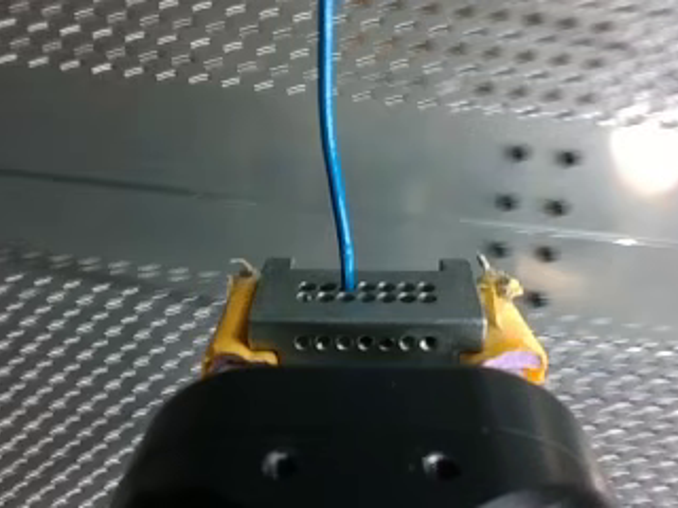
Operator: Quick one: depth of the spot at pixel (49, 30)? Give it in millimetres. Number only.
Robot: 387
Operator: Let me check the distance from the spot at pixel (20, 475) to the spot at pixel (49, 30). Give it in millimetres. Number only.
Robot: 315
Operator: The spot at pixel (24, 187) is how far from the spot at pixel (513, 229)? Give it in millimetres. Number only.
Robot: 312
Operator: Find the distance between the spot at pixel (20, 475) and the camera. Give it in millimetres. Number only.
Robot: 477
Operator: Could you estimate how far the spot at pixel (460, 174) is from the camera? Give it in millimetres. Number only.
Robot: 387
